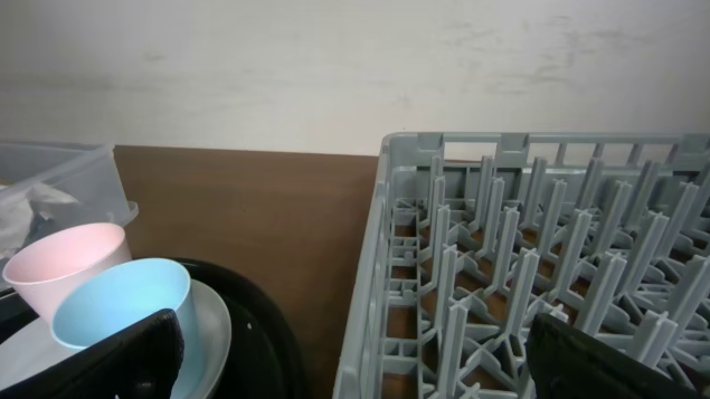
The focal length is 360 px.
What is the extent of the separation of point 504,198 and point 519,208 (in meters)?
0.020

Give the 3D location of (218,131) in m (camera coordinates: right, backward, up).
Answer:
(-0.258, -0.682, 0.129)

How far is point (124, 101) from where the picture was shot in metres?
0.695

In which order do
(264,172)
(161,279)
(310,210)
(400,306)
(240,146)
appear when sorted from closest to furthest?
(161,279)
(400,306)
(310,210)
(264,172)
(240,146)

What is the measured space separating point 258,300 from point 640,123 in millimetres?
575

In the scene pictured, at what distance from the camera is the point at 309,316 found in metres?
0.323

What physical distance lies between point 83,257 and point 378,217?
0.780ft

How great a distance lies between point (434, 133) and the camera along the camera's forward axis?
0.429 meters

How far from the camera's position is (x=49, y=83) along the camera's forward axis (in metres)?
0.711

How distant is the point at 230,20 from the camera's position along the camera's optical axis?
0.576 meters

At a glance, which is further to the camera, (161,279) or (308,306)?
(308,306)

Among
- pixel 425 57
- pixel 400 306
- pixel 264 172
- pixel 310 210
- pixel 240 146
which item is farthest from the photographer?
pixel 240 146

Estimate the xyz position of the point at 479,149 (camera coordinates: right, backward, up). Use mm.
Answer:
(202, -592, 82)

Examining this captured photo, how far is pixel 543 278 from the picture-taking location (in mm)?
333

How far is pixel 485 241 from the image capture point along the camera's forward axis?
377mm

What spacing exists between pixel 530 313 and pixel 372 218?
157mm

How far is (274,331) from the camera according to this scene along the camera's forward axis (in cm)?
28.8

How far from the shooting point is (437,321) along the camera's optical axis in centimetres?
28.7

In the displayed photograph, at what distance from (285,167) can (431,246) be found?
0.327 m

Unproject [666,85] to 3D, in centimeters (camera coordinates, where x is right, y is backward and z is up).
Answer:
(42.7, -49.4, 15.6)

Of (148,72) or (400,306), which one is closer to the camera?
(400,306)

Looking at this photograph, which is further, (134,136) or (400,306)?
(134,136)

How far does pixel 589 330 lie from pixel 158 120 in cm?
74.9
